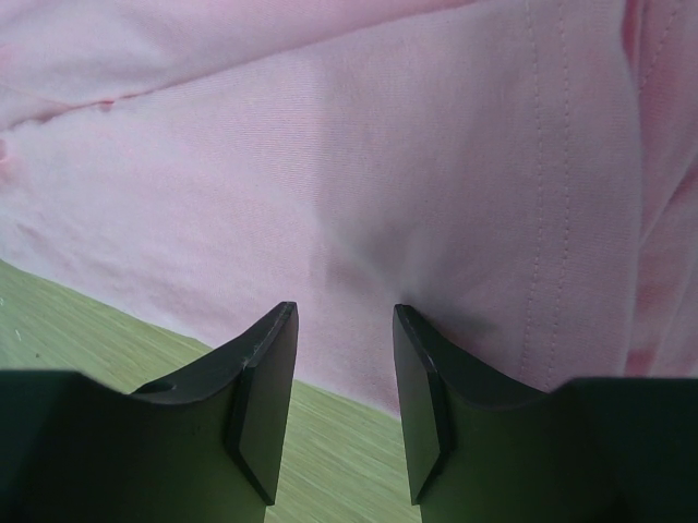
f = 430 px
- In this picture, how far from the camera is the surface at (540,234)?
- I'd say 11.4 centimetres.
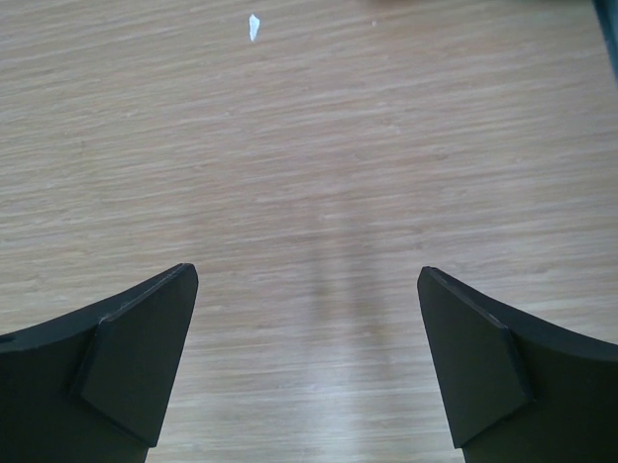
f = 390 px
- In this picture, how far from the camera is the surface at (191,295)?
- I'd say 14.8 centimetres.
